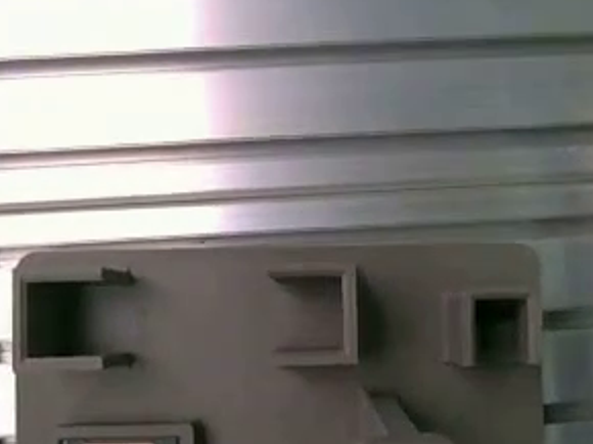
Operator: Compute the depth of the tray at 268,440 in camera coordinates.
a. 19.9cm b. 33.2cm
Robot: b
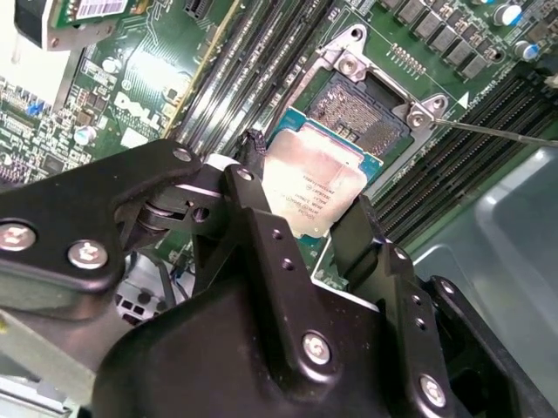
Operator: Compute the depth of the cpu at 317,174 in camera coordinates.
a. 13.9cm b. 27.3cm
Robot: a
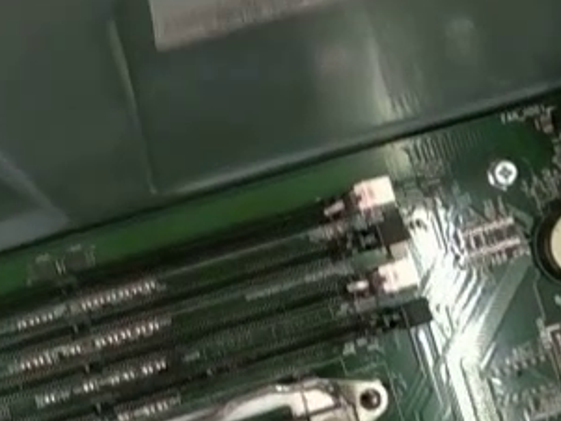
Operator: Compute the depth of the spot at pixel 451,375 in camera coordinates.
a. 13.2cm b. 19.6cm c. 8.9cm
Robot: b
